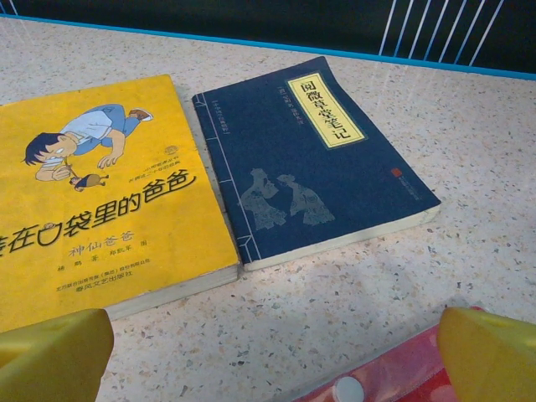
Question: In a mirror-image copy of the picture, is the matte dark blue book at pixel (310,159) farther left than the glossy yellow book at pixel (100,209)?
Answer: yes

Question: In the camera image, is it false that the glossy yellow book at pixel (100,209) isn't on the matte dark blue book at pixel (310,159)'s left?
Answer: yes

